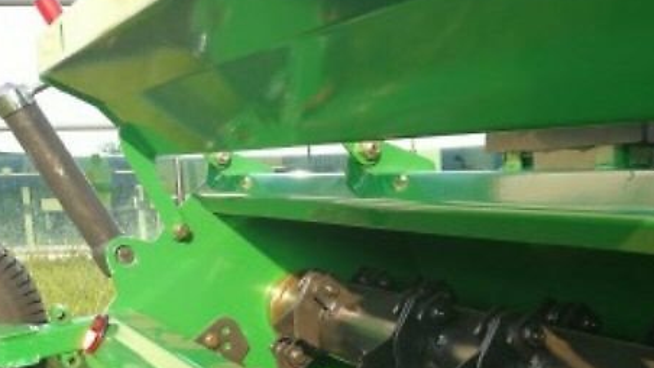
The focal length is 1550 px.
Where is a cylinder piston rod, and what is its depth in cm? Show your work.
Location: (57, 168)
Edges: (5, 87), (106, 273)
Span in pixels = sqrt((106 - 5)**2 + (273 - 87)**2) = 212 px
True span ~ 37.7 cm
Depth = focal length * true span / span in pixels = 1550 * 37.7 / 212 = 275.6 cm
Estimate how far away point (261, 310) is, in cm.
273.6
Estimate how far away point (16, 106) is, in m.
2.75
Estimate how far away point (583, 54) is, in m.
1.60
